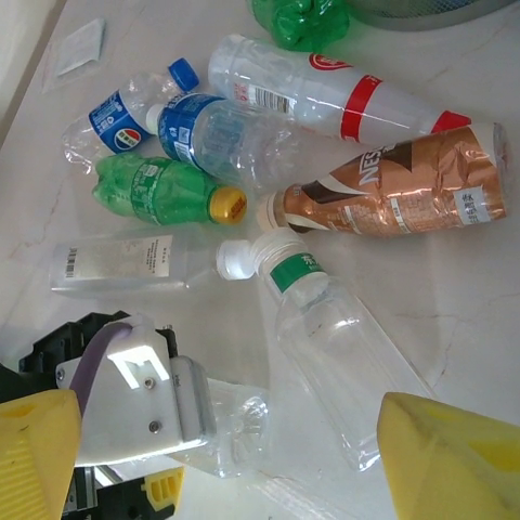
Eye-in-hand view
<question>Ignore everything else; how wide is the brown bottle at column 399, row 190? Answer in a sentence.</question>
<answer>The width of the brown bottle at column 399, row 190 is 5.3 cm.</answer>
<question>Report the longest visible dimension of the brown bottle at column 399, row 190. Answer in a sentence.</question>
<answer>The maximum extent of the brown bottle at column 399, row 190 is roughly 13.8 cm.</answer>
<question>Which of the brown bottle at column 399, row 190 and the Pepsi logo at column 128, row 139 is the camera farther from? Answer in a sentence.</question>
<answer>Between the brown bottle at column 399, row 190 and the Pepsi logo at column 128, row 139, the object deeper in the scene is the Pepsi logo.</answer>
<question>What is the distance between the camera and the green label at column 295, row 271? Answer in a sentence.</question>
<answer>Along the camera's viewing axis, the green label at column 295, row 271 is 28.1 cm out.</answer>
